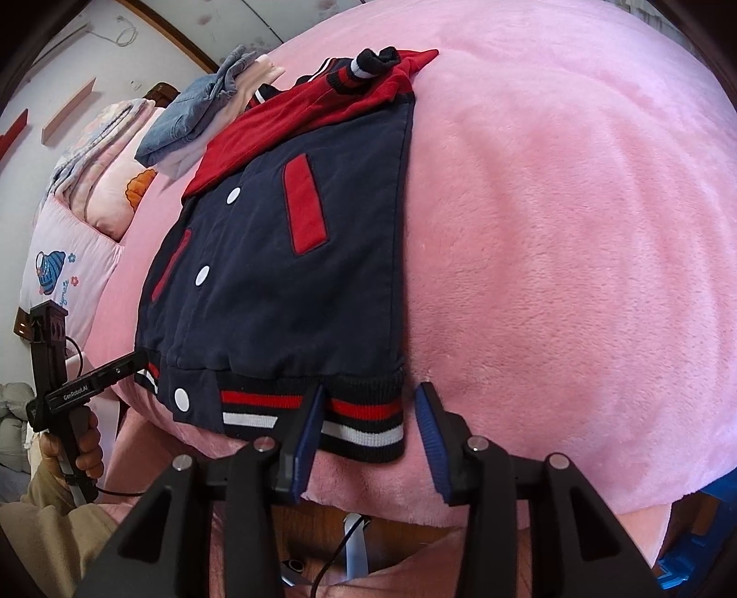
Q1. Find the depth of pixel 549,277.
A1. 8.8 cm.

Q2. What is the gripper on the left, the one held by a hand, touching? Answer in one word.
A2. Jacket

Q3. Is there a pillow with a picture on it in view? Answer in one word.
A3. Yes

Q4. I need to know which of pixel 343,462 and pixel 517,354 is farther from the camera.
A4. Pixel 343,462.

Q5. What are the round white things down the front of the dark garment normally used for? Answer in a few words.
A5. Fastening it closed

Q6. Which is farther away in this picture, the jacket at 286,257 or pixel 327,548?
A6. Pixel 327,548.

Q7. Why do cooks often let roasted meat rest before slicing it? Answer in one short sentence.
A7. Resting helps the meat keep more of its juices when it is cut.

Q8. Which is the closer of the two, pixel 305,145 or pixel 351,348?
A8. Pixel 351,348.

